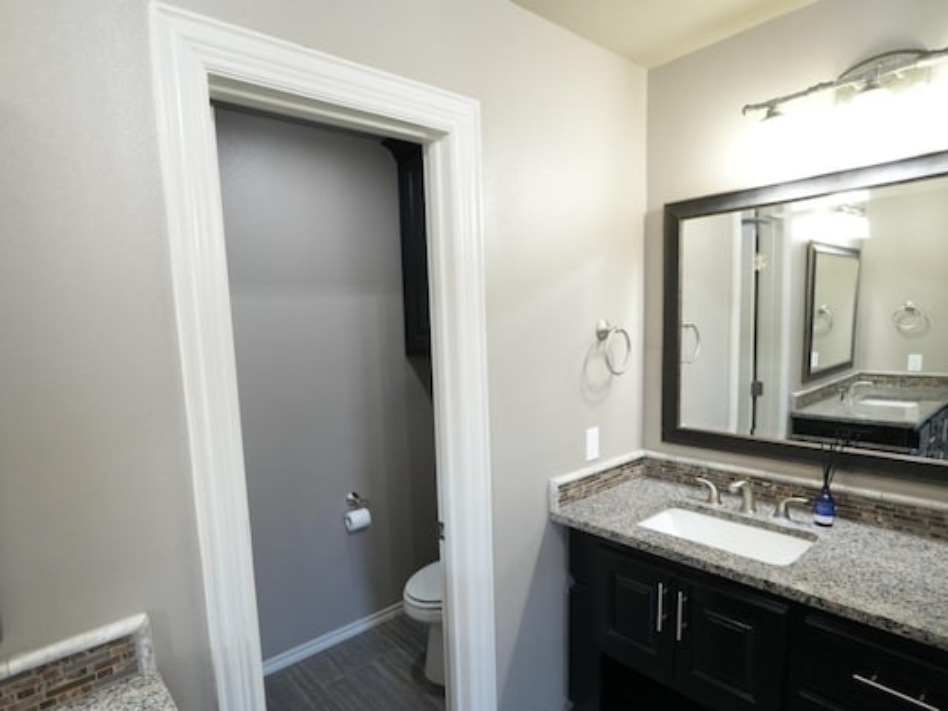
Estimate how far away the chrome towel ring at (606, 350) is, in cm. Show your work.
Edges: (600, 322), (622, 375)
Actual size ~ 22.5 cm
Size in pixels = sqrt((622 - 600)**2 + (375 - 322)**2) = 57 px
Focal length ~ 540 px
Depth = focal length * actual size / size in pixels = 540 * 22.5 / 57 = 213.2 cm
